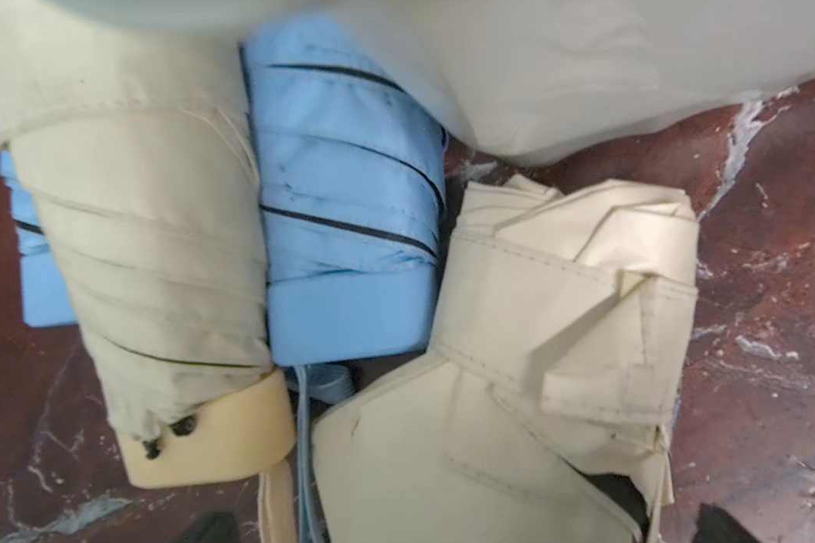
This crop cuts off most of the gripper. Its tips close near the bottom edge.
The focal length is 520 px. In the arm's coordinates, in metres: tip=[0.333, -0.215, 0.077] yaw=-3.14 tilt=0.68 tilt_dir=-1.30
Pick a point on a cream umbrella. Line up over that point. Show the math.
Cream umbrella: pixel (489, 459)
Going straight down, the gripper lands at: (481, 496)
Error right in the image ≈ 0.002 m
Error up in the image ≈ 0.007 m
Image right, in the arm's axes = (cos(yaw), sin(yaw)) = (cos(-3.14), sin(-3.14)) = (-1.000, -0.002)
Image up, in the arm's axes = (-sin(yaw), cos(yaw)) = (0.002, -1.000)
Move = error right × image right + error up × image up = 0.002 × (-1.000, -0.002) + 0.007 × (0.002, -1.000) = (-0.002, -0.007) m
Goal = tip + move = (0.333, -0.215) + (-0.002, -0.007) = (0.331, -0.222) m
Distance to move = √((-0.002)² + (-0.007)²) = 0.007 m
Lined up to begin with (within 0.02 m)? 0.007 < 0.02, so yes
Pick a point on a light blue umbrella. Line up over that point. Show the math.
Light blue umbrella: pixel (345, 209)
Going straight down, the gripper lands at: (481, 496)
Error right in the image ≈ -0.040 m
Error up in the image ≈ 0.066 m
Image right, in the arm's axes = (cos(yaw), sin(yaw)) = (cos(-3.14), sin(-3.14)) = (-1.000, -0.002)
Image up, in the arm's axes = (-sin(yaw), cos(yaw)) = (0.002, -1.000)
Move = error right × image right + error up × image up = -0.040 × (-1.000, -0.002) + 0.066 × (0.002, -1.000) = (0.040, -0.066) m
Goal = tip + move = (0.333, -0.215) + (0.040, -0.066) = (0.373, -0.281) m
Distance to move = √(0.040² + (-0.066)²) = 0.077 m
Lined up to begin with (within 0.02 m)? 0.077 ≥ 0.02, so no
